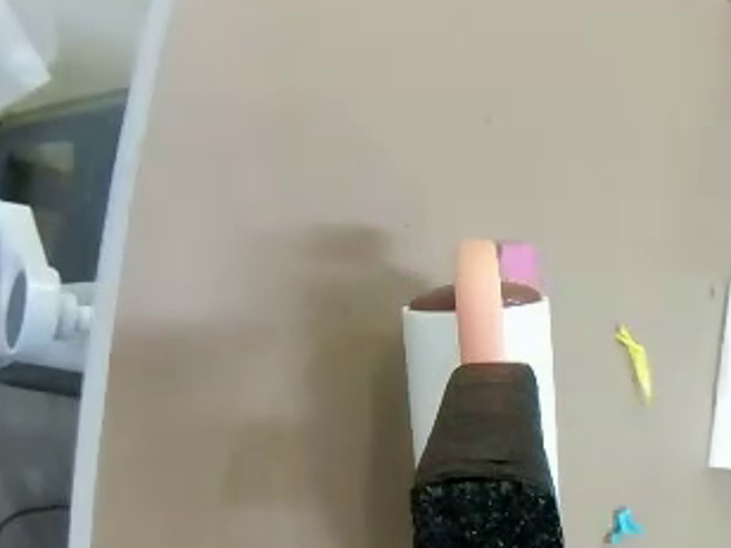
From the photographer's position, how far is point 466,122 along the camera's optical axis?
30.9cm

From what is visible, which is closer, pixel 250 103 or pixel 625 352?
pixel 250 103

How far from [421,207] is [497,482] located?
20.3cm

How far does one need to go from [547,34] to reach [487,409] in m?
0.25

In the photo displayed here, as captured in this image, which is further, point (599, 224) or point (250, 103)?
point (599, 224)

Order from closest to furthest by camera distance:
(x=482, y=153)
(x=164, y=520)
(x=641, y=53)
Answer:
(x=164, y=520) → (x=482, y=153) → (x=641, y=53)

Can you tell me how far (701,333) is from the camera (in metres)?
0.42

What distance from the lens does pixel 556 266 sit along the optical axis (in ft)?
1.12

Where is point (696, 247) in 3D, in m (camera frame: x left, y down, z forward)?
(-0.168, -0.017, 0.419)

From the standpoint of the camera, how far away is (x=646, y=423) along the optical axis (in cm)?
38.6

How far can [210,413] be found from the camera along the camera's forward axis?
0.24 metres

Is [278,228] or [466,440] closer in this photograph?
[466,440]

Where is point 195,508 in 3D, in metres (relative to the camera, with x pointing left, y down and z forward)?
(0.049, 0.065, 0.235)

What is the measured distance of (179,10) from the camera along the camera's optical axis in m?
0.24

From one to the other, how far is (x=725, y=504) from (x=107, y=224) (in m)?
0.38

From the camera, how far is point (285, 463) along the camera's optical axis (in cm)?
25.6

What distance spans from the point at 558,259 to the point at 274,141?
140 mm

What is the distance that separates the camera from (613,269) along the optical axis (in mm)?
368

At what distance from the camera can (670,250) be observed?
402 mm

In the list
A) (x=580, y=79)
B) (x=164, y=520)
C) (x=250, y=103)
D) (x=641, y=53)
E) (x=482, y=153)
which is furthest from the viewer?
(x=641, y=53)

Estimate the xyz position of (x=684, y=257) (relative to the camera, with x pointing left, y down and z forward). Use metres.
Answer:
(-0.158, -0.011, 0.410)

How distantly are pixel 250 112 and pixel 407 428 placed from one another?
11.7 centimetres

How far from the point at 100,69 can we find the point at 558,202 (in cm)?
87.2
